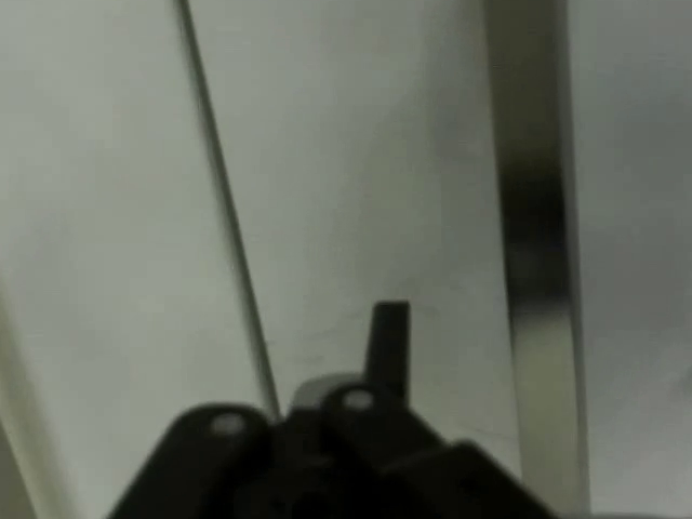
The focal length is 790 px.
[INFO] the topmost drawer near (x=683, y=134) z distance from camera: 14.4 cm
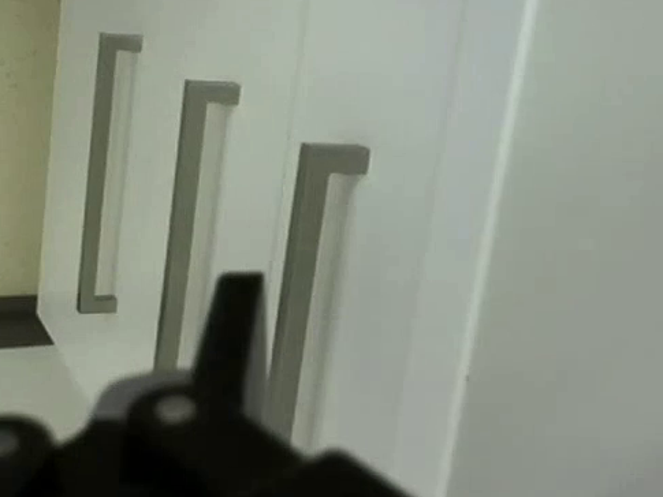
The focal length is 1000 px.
[INFO] the topmost drawer near (x=393, y=142) z distance from camera: 45.6 cm
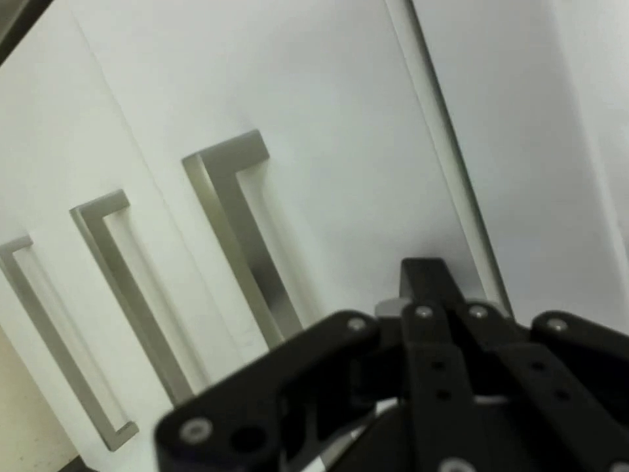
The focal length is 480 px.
[INFO] the topmost drawer near (x=325, y=150) z distance from camera: 18.1 cm
